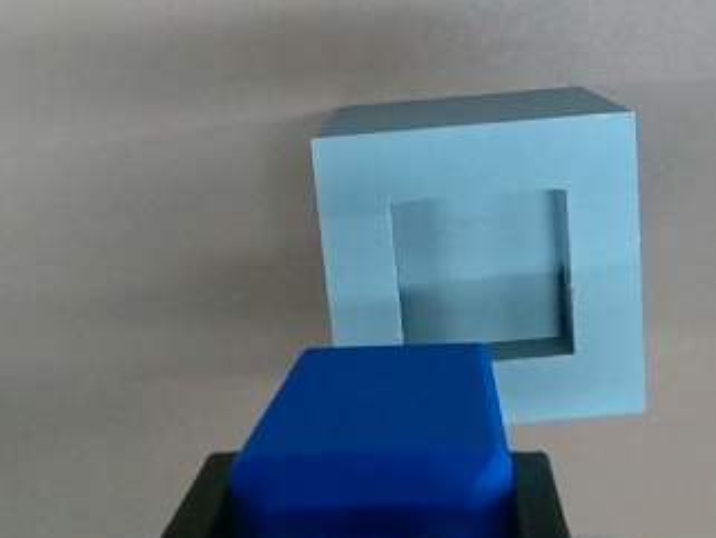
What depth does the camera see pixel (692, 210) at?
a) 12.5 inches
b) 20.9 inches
a

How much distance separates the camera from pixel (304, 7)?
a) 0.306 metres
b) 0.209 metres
a

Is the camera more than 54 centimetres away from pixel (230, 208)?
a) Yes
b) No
b

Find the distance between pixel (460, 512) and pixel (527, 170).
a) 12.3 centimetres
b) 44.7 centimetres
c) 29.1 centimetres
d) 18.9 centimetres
a

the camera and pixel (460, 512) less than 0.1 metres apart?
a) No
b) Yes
a

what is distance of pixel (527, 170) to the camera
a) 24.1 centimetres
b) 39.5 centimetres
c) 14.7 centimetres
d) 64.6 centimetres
a

